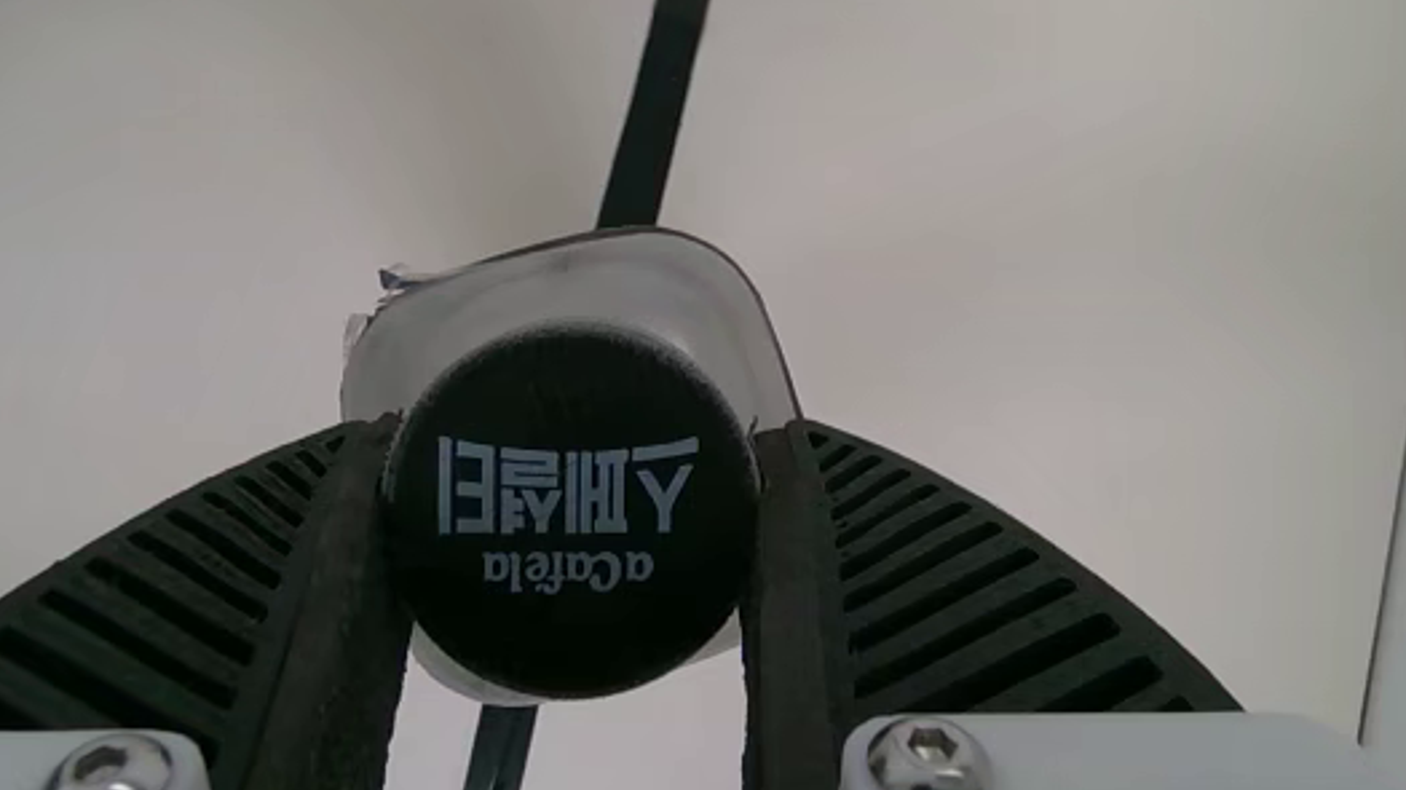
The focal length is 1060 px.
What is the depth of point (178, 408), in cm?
33.2
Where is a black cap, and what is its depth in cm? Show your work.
Position in the image: (574, 467)
Endpoints: (571, 325), (571, 694)
Span in the image = 694 - 325 = 369 px
Physical span: about 3.7 cm
Distance from the camera = focal length * physical span / span in the image = 1060 * 3.7 / 369 = 10.6 cm
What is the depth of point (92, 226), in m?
0.332
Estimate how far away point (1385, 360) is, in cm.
40.0
